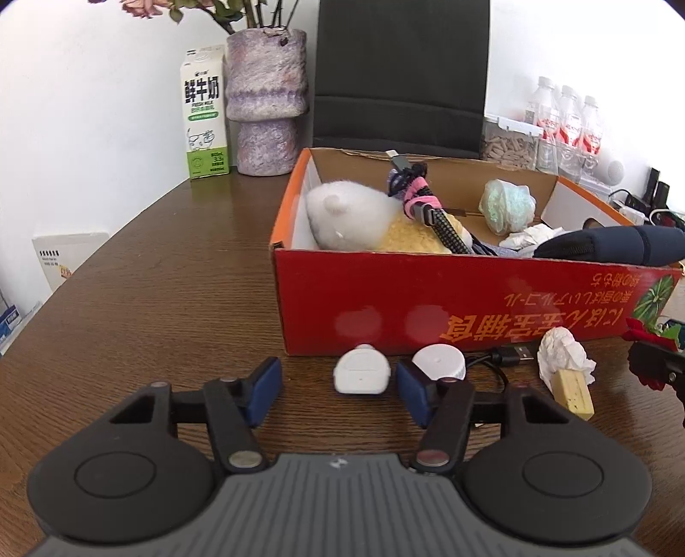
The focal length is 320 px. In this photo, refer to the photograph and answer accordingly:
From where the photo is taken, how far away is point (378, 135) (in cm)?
43.7

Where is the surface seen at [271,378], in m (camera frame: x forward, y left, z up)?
(0.128, 0.029, -0.038)

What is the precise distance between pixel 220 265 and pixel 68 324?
148 millimetres

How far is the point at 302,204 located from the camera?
0.684 feet

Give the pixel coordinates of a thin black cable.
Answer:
(509, 357)

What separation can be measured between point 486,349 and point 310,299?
11.3 centimetres

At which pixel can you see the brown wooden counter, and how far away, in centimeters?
[162,300], 22.2 centimeters

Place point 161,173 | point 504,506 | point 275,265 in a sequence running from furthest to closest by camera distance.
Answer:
point 161,173 → point 275,265 → point 504,506

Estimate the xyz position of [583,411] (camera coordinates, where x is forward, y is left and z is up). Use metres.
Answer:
(0.129, -0.134, -0.069)

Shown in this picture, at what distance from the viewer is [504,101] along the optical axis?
47.1cm

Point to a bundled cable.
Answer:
[423,201]

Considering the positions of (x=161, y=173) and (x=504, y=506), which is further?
(x=161, y=173)

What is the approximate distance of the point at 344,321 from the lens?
0.162 metres

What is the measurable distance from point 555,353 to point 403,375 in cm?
10.9

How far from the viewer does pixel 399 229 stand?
0.196 meters

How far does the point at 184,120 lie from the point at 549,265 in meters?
0.537

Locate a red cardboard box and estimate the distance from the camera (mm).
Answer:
(428, 300), 153 mm

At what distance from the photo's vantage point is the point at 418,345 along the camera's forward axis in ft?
0.574

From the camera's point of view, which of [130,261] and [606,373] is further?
[130,261]

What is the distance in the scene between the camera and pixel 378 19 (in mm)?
338

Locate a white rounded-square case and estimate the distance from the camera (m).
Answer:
[362,376], 0.150 m

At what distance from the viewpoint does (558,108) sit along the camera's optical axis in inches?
16.90

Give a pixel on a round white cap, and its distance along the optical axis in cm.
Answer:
(441,362), 16.1 cm
